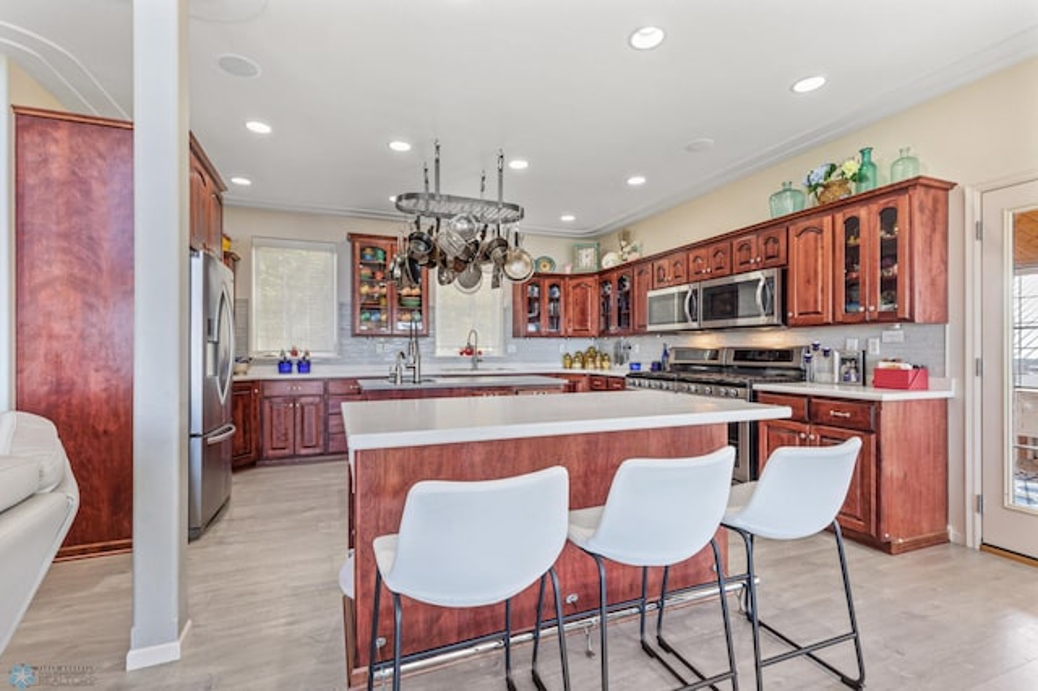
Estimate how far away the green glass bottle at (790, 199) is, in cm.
395.7
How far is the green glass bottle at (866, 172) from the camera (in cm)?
340.4
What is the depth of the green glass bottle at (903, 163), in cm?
318.0
